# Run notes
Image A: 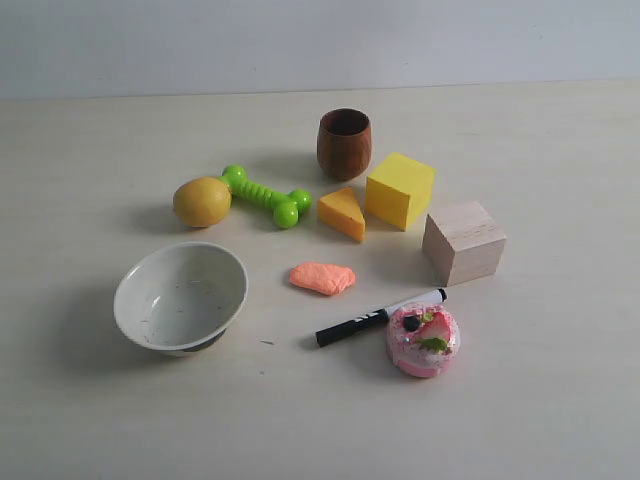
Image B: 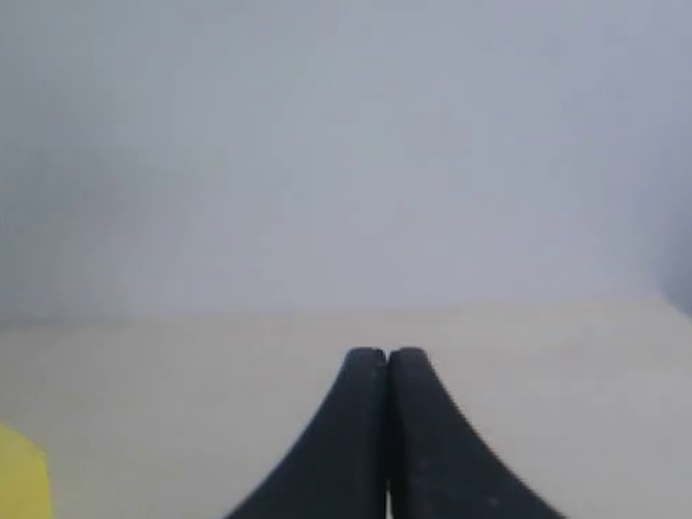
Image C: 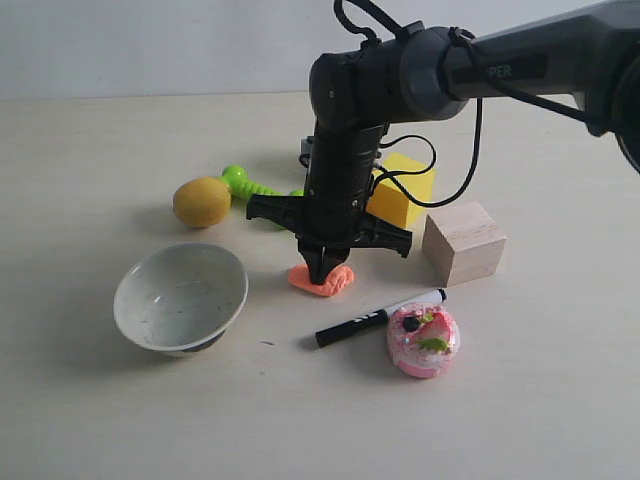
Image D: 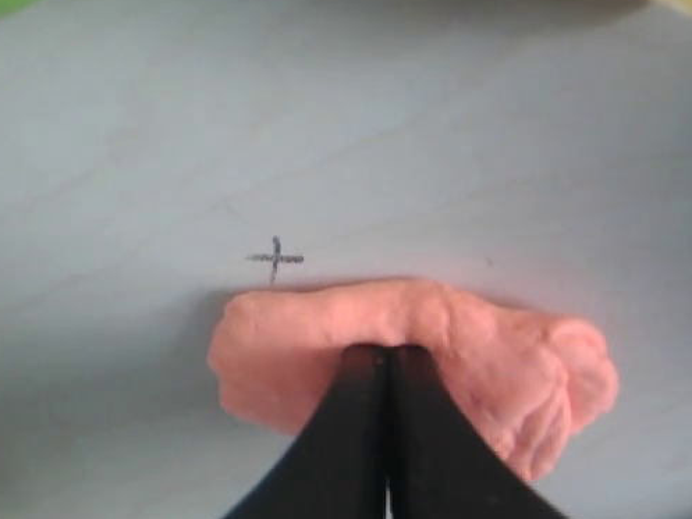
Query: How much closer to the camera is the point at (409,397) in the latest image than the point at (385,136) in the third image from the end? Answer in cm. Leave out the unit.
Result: 55.1
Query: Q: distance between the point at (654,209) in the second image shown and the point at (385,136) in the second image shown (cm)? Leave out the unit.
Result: 29.8
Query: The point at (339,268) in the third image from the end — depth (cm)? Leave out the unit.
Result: 70.3
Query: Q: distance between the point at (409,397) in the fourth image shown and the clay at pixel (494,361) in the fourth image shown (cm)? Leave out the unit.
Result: 1.7
